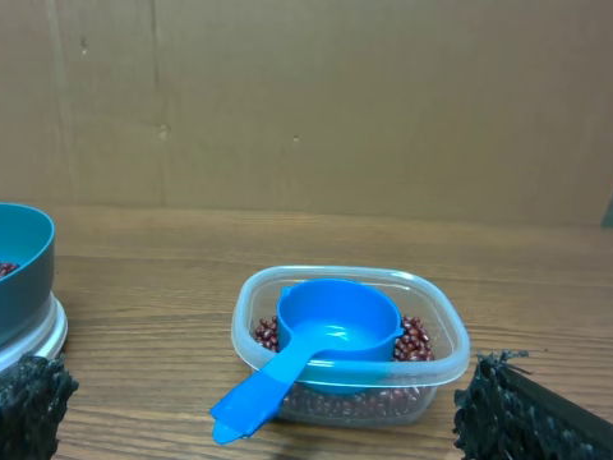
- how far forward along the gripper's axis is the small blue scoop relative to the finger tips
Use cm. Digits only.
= 20.2
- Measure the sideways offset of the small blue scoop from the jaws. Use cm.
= 5.5 to the right
